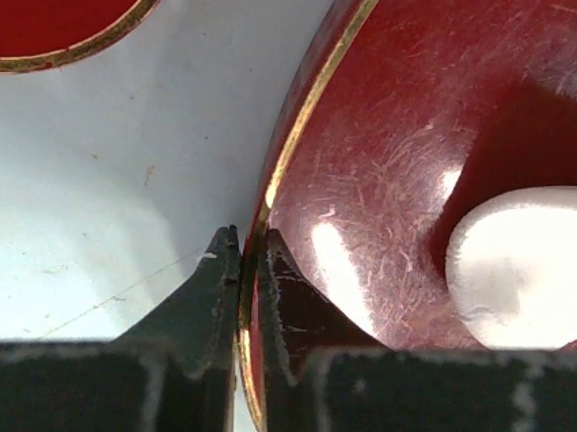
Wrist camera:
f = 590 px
> From the camera's view, which way, right or left, would the gripper need to slide to meet the dumpling wrapper at (x=561, y=261)?
Right.
> Would a small pan to the right move the dumpling wrapper at (x=561, y=261) closer to the edge of the picture?
No.
